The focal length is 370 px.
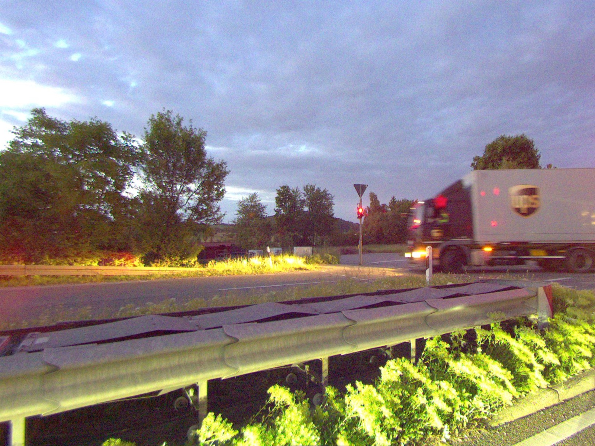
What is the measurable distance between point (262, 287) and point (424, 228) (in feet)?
25.8

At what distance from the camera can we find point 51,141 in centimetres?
1436

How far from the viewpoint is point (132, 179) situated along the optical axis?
15559mm

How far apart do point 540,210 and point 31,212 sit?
2079 cm

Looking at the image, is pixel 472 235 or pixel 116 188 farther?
pixel 116 188

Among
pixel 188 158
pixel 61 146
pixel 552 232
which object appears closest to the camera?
pixel 552 232

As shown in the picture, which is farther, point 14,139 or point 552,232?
point 14,139

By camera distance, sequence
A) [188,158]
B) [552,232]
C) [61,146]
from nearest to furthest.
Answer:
1. [552,232]
2. [61,146]
3. [188,158]

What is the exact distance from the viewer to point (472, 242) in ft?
46.8

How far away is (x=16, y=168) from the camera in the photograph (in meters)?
16.1

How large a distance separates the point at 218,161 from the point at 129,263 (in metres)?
5.90

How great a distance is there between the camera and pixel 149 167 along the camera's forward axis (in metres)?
15.4

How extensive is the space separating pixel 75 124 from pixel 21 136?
225 cm

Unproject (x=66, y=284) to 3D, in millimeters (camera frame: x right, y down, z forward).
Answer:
(-7408, 1902, 12135)

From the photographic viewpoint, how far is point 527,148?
3785cm

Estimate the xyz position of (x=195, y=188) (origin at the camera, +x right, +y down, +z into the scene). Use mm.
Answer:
(-4800, -1531, 17521)

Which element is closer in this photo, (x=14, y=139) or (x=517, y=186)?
(x=517, y=186)

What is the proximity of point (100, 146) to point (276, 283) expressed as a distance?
905cm

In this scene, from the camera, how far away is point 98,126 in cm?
1430

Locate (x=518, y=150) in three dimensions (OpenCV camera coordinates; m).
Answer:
(23.14, -7.27, 37.22)

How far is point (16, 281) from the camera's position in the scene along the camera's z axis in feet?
39.6

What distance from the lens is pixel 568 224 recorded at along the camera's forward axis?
13.8 m

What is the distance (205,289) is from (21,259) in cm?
1059
